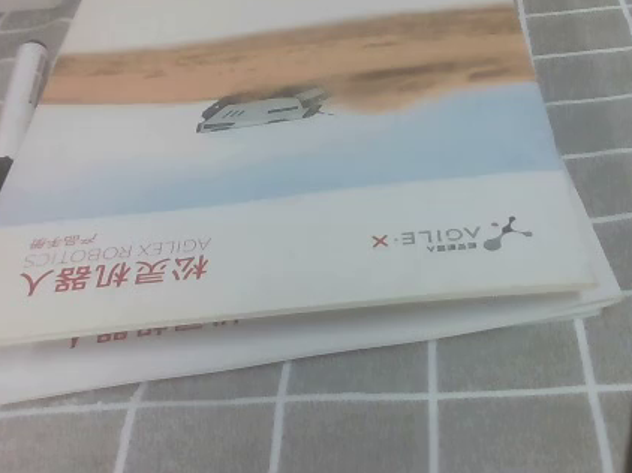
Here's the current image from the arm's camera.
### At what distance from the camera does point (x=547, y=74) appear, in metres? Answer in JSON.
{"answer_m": 0.401}

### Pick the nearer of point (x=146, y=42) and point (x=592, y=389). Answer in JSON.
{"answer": "point (x=592, y=389)"}

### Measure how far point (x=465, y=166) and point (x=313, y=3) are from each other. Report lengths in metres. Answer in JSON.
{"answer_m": 0.149}

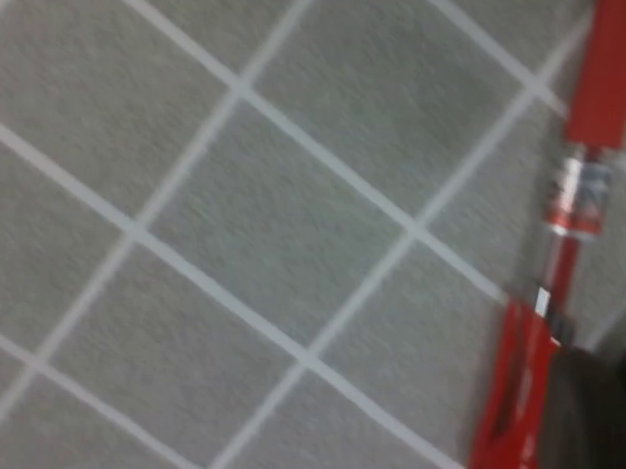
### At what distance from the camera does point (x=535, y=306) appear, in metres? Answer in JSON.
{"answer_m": 0.174}

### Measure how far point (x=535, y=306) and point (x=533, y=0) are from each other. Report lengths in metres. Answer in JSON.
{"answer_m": 0.067}

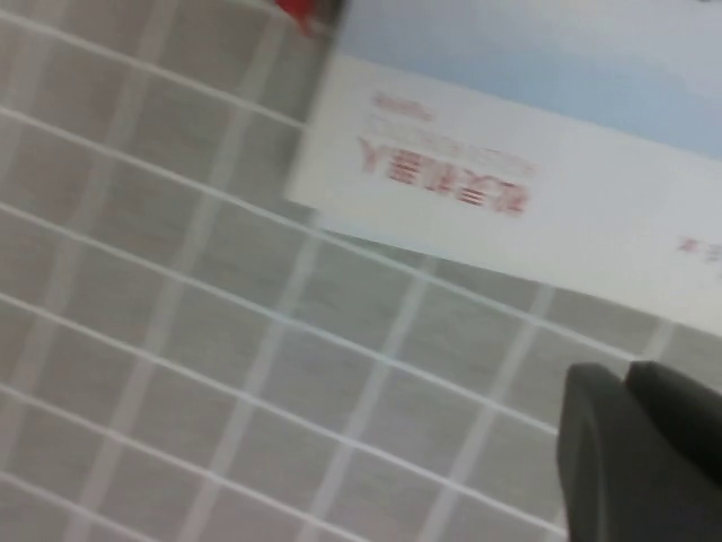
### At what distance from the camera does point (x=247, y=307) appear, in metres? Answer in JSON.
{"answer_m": 0.294}

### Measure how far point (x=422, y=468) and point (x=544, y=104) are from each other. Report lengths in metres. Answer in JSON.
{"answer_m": 0.155}

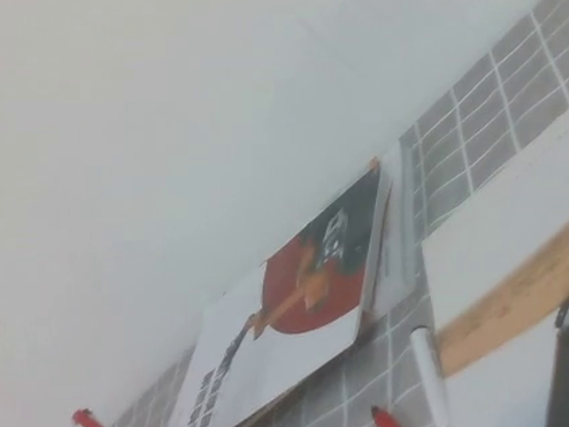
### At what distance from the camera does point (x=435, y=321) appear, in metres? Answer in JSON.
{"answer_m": 0.493}

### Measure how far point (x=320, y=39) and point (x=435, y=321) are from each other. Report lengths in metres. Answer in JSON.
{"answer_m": 0.370}

